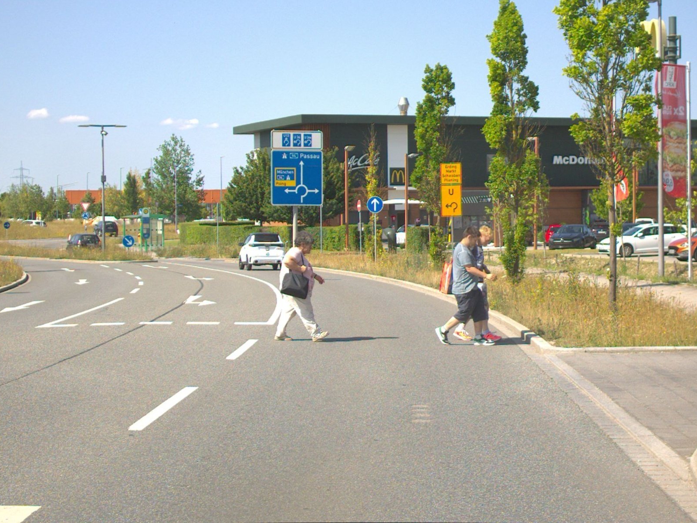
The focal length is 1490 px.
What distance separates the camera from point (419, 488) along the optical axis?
29.0 feet

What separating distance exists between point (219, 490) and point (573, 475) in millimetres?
2206

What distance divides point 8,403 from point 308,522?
588 cm

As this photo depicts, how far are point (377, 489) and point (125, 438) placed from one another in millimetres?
2690

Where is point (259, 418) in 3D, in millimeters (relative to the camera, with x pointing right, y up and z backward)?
(-728, -1269, -12199)

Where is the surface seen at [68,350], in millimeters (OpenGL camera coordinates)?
(-3445, -1084, -18409)

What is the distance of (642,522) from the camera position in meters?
7.89

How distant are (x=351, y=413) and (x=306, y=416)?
480 millimetres

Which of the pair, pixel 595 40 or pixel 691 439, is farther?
pixel 595 40

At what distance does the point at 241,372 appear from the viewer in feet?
51.7

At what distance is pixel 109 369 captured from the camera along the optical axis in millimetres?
16013

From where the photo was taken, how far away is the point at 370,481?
352 inches

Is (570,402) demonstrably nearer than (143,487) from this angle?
No

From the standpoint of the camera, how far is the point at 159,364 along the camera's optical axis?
54.6 ft

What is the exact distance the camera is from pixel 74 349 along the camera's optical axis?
18.8m

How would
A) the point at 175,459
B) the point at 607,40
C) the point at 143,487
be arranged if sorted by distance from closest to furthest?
the point at 143,487 → the point at 175,459 → the point at 607,40

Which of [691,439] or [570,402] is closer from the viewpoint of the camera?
[691,439]

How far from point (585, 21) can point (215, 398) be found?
1142 centimetres

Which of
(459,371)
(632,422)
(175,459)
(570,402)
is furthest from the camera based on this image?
(459,371)

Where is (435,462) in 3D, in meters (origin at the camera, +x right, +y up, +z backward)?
(0.57, -1.31, -9.84)

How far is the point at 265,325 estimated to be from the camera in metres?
23.2

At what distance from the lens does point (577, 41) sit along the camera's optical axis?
22.6 meters

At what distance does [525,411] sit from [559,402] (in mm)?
770
